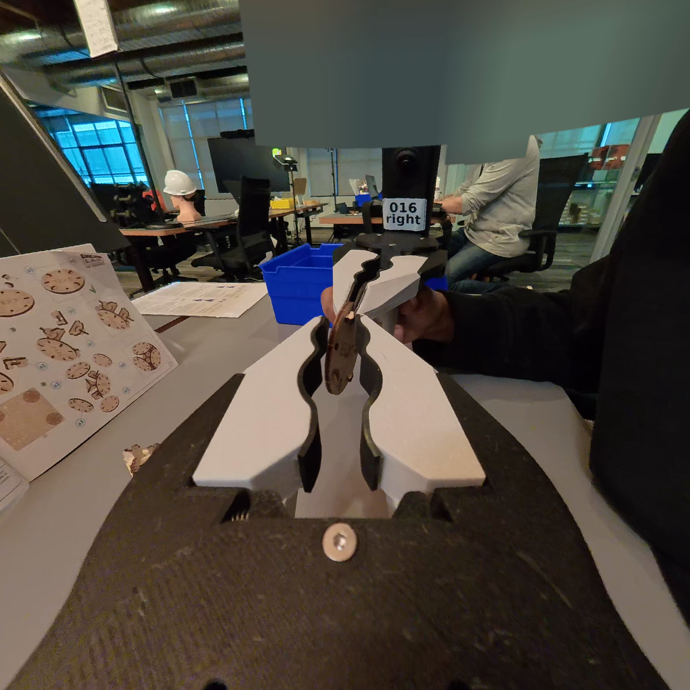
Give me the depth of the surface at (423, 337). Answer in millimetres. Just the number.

319

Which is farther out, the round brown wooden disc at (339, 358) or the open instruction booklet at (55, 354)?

open instruction booklet

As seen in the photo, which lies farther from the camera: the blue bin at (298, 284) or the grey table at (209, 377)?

blue bin

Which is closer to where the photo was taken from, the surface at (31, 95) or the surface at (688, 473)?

surface at (688, 473)

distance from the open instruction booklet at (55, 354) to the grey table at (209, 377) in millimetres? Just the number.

140

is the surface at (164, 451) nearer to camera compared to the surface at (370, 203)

Yes.

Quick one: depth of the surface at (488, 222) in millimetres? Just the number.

1698

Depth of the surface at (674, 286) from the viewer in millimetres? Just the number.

182

